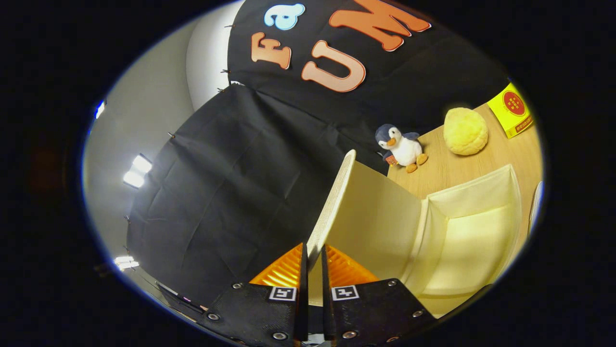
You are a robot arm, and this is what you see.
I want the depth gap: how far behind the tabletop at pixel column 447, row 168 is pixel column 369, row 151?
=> The depth of pixel column 369, row 151 minus the depth of the tabletop at pixel column 447, row 168 comes out to 0.582 m.
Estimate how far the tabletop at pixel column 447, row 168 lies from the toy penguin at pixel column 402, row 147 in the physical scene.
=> A string stretched from the toy penguin at pixel column 402, row 147 to the tabletop at pixel column 447, row 168 would measure 0.197 m.
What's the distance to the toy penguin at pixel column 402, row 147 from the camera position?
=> From where the picture was taken, the toy penguin at pixel column 402, row 147 is about 0.503 m away.
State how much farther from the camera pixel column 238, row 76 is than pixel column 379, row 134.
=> With pixel column 379, row 134 set to zero depth, pixel column 238, row 76 sits at 0.330 m.
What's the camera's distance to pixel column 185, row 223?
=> From the lens, pixel column 185, row 223 is about 0.652 m away.
